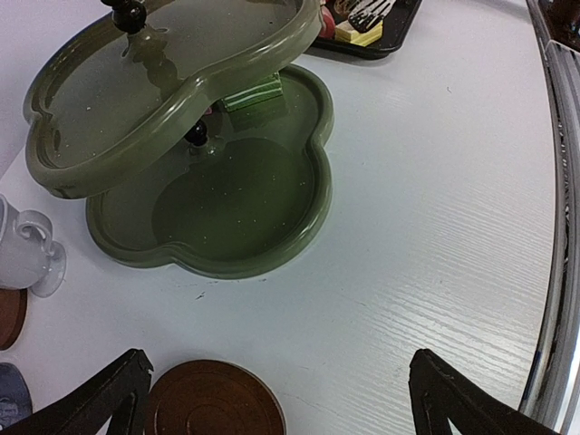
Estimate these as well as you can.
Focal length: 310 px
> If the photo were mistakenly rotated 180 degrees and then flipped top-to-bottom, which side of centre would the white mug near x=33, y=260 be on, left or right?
right
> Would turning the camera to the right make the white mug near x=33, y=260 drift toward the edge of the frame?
yes
